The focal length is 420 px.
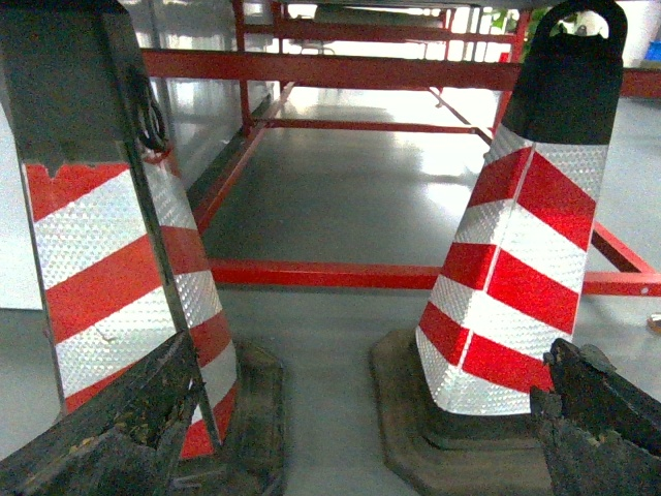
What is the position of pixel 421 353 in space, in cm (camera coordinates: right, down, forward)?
(14.2, 16.7, 72.4)

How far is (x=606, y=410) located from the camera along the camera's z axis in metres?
0.09

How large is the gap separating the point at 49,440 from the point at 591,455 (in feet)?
0.32

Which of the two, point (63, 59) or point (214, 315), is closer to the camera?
point (63, 59)

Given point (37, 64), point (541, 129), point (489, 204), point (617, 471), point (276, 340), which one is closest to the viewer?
point (617, 471)

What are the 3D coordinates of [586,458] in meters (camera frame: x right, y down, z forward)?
(0.049, 0.040, 0.083)

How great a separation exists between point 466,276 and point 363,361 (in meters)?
0.34

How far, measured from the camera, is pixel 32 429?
2.051ft

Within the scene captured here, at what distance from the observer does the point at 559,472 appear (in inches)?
3.74

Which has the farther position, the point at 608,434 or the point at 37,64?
the point at 37,64

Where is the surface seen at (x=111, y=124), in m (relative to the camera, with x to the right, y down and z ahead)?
(-0.205, -0.120, 0.372)

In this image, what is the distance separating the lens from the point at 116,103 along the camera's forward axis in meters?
0.37

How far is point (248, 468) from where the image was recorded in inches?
22.79

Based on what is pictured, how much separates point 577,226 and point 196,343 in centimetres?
48.1

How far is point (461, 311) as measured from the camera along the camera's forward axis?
1.929 feet

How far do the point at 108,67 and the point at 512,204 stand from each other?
44.3 cm

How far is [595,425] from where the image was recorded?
0.09 metres

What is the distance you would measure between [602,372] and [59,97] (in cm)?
43.5

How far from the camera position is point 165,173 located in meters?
0.45

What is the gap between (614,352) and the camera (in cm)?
89.2

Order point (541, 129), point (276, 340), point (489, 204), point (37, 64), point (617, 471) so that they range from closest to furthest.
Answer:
1. point (617, 471)
2. point (37, 64)
3. point (541, 129)
4. point (489, 204)
5. point (276, 340)

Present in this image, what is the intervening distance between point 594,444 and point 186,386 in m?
0.09
